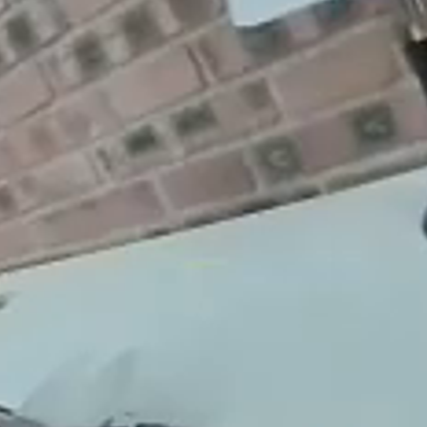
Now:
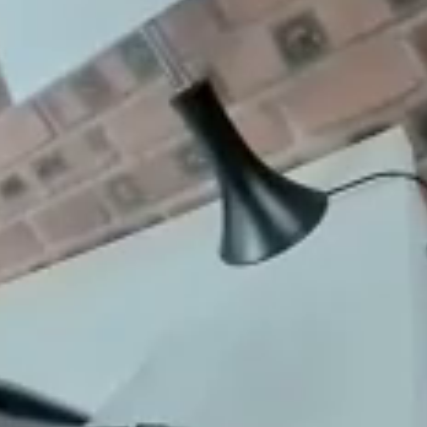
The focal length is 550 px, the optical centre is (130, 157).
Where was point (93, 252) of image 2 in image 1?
[227, 223]
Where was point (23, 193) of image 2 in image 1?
[154, 149]
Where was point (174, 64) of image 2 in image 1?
[420, 8]
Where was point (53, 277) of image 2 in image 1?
[182, 246]
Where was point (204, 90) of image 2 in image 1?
out of view
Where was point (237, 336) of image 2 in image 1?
out of view
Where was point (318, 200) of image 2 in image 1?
out of view
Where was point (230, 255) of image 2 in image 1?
out of view
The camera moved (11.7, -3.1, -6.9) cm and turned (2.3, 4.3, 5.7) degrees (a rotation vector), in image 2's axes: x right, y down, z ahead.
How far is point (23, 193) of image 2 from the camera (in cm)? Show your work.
Match in image 1: (154, 149)
Lens distortion: small
With the camera's turn undone = (154, 149) rotated by (-2.3, -4.3, -5.7) degrees = (113, 171)
Parallax in x = 113 - 23 = 90 px
Pixels from centre = 113 - 130 = -17 px
Depth = (focal length * move right - pixels from centre * move ahead) / parallax = (550 * 11.7 - (-17) * (-6.9)) / 90 = (6435 - 117.3) / 90 = 6317.7 / 90 = 70.2 cm
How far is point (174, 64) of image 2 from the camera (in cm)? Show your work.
Match in image 1: (420, 8)
Lens distortion: too large to triangulate
Depth ≈ 40.8 cm
